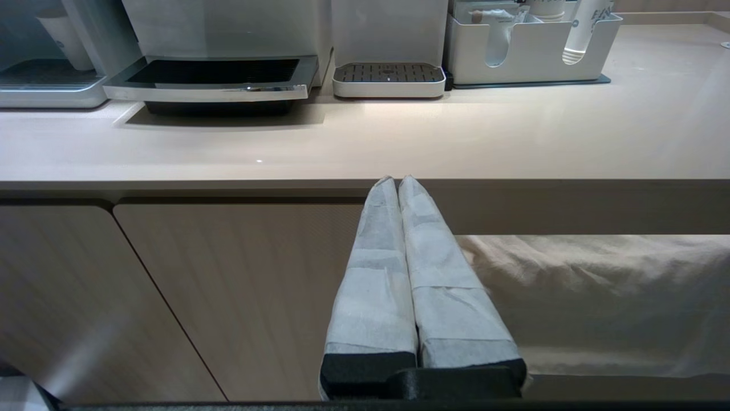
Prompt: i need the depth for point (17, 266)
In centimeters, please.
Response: That's 57.6 centimeters.

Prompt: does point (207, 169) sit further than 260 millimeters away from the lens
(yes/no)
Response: Yes

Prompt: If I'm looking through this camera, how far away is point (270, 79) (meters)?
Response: That's 0.551 meters.

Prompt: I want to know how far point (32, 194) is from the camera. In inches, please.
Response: The depth is 19.2 inches.

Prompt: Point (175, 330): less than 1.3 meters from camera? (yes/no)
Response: Yes

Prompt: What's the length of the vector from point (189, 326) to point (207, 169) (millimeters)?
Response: Approximately 351 millimeters.

